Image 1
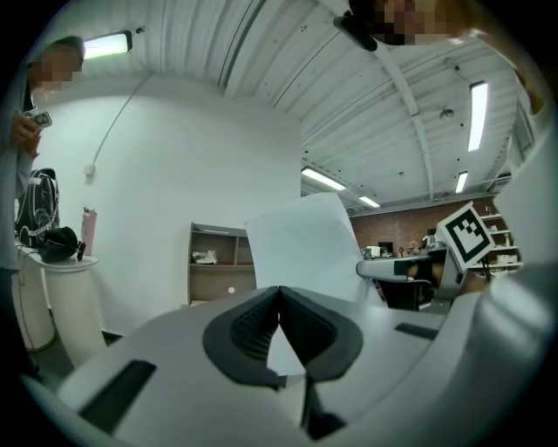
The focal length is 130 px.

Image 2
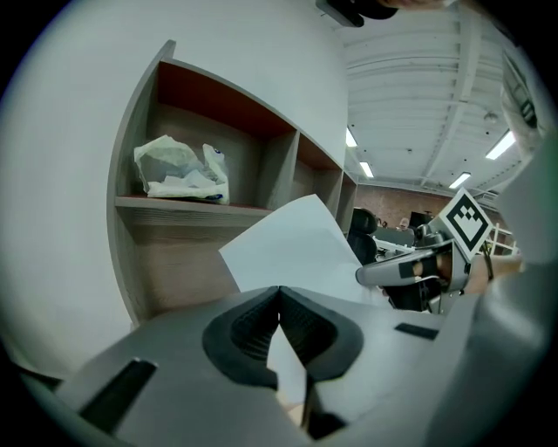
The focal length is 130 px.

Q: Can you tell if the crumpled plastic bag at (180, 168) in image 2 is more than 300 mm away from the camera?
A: No
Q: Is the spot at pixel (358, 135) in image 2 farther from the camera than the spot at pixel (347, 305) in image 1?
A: Yes
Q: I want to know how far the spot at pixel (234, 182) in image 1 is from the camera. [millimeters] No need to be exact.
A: 1045 mm
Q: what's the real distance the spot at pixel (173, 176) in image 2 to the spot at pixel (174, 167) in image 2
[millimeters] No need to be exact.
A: 14 mm
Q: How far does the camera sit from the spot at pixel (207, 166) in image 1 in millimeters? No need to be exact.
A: 942 mm
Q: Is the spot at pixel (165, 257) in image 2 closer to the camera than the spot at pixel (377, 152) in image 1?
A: Yes
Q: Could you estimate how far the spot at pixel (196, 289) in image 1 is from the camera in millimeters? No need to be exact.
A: 819 mm
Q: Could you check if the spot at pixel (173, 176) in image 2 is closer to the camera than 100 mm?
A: No
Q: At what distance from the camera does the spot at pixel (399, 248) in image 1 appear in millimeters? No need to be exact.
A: 3112 mm
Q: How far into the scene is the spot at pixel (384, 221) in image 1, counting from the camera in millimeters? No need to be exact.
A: 4255 mm
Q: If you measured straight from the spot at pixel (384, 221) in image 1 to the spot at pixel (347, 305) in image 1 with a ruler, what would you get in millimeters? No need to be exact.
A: 5811 mm
